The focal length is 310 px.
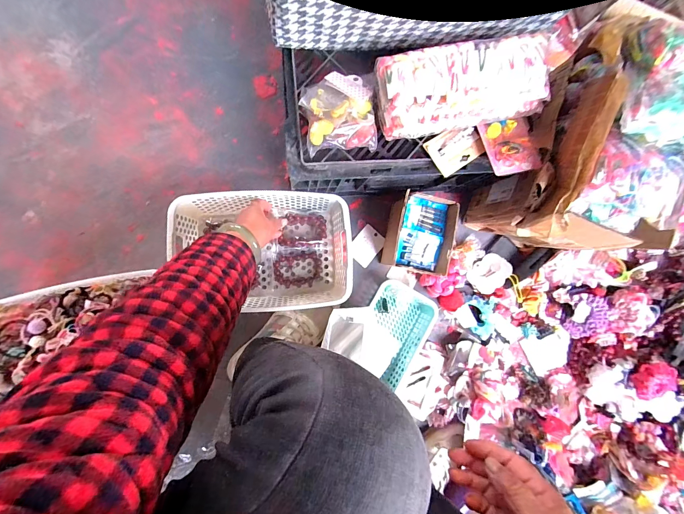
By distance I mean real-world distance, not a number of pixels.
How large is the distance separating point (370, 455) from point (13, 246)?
0.706 metres

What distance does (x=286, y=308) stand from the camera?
545mm

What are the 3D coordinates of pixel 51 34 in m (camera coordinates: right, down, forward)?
(-0.520, -0.398, 0.559)

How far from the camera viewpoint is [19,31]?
1.810 feet

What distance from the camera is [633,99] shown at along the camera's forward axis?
382 mm

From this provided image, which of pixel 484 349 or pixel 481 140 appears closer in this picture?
pixel 481 140

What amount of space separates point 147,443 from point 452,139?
49.7 centimetres

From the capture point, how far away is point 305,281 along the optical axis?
619mm

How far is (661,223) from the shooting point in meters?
0.428

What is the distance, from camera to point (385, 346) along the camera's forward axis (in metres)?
0.647

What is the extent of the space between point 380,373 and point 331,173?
41.2cm

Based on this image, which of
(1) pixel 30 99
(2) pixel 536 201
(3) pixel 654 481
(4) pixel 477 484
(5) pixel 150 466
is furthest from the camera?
(3) pixel 654 481

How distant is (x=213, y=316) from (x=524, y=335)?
0.659 m

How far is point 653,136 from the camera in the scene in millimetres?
373

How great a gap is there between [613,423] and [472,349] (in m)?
0.397

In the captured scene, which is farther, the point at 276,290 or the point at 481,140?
the point at 276,290

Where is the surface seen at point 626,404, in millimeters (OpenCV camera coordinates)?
(602, 312, 660)

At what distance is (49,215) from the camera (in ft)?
1.840

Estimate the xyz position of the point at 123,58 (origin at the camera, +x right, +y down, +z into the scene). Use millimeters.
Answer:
(-399, -363, 571)

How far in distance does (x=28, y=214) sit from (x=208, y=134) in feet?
1.122

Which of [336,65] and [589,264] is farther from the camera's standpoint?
[589,264]

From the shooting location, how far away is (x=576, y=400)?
709 millimetres

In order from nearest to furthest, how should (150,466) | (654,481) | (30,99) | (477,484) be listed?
(150,466)
(477,484)
(30,99)
(654,481)
